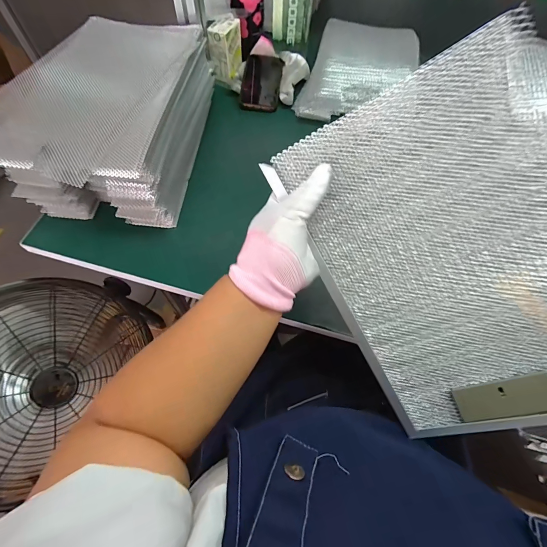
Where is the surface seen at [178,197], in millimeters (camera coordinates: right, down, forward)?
(-163, -129, 515)

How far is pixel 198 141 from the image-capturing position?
0.590 metres

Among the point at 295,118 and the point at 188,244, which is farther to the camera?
the point at 295,118

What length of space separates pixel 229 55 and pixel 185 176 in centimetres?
29.1

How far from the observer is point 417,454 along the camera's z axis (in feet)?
0.932

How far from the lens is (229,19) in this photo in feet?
1.983

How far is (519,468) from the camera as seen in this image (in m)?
0.541

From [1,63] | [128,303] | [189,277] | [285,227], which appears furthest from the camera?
[1,63]

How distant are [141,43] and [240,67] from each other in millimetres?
200

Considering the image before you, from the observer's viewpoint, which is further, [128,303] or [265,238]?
[128,303]

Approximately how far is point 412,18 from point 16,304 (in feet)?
4.593

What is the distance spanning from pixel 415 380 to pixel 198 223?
0.422 meters

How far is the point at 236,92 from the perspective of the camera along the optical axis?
644mm

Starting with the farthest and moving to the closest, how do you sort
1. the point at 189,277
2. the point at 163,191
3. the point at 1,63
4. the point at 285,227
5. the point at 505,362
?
the point at 1,63, the point at 189,277, the point at 163,191, the point at 505,362, the point at 285,227

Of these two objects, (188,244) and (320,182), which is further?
(188,244)

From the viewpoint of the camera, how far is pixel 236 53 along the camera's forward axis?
64.2 cm

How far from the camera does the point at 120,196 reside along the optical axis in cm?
43.0

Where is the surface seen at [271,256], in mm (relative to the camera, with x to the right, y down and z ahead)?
(-2, -14, 260)

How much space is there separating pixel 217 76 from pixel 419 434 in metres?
0.734

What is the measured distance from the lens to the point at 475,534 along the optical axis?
0.192 meters

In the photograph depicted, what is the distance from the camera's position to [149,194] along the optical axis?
1.377ft

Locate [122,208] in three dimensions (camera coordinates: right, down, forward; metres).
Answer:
(-0.227, -0.098, 0.453)

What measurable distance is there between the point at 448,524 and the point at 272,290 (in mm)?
200
